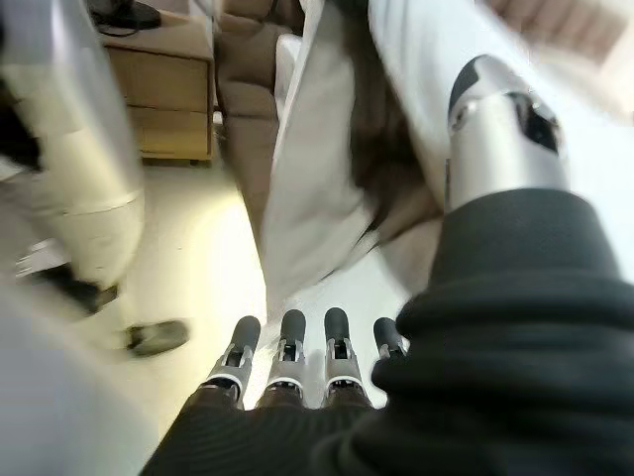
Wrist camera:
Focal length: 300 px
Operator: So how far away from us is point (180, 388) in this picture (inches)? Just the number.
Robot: 21.7
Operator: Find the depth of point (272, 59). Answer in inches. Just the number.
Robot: 40.8
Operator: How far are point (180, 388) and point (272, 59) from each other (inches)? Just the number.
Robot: 40.3
